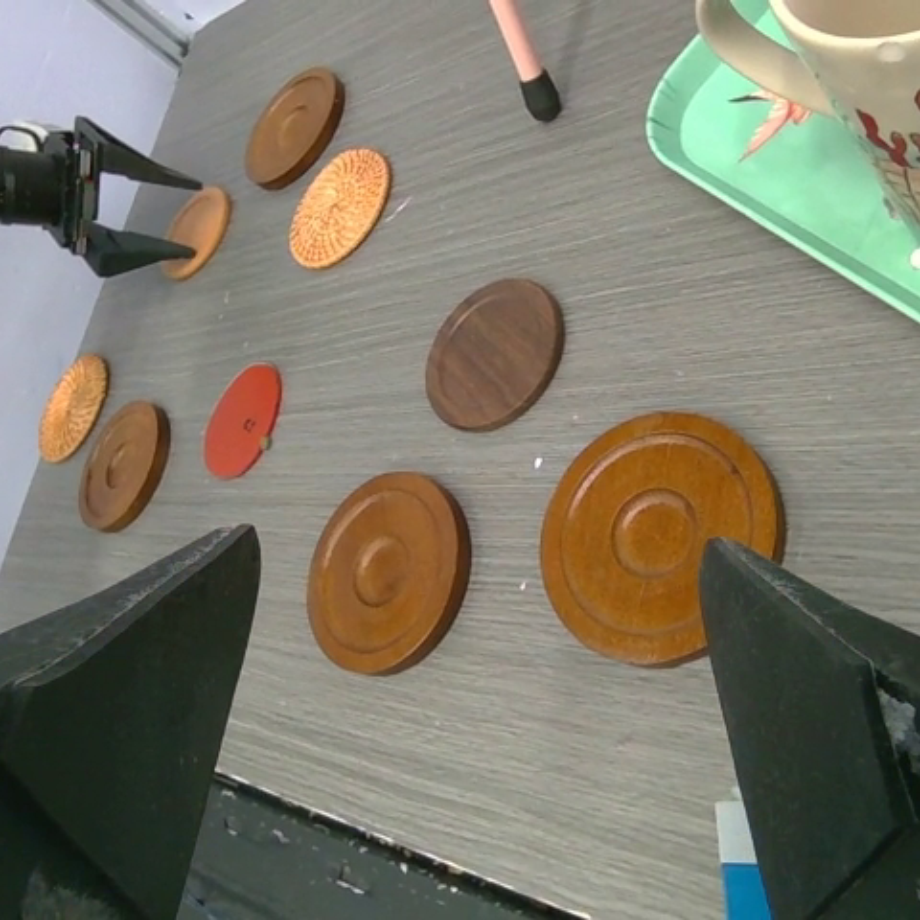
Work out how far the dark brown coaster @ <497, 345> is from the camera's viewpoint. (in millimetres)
around 449 mm

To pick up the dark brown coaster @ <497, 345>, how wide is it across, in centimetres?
around 9.0 cm

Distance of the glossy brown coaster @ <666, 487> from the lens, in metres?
around 0.356 m

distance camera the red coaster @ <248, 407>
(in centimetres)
around 58.6 cm

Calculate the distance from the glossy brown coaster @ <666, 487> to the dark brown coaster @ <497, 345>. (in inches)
around 5.5 in

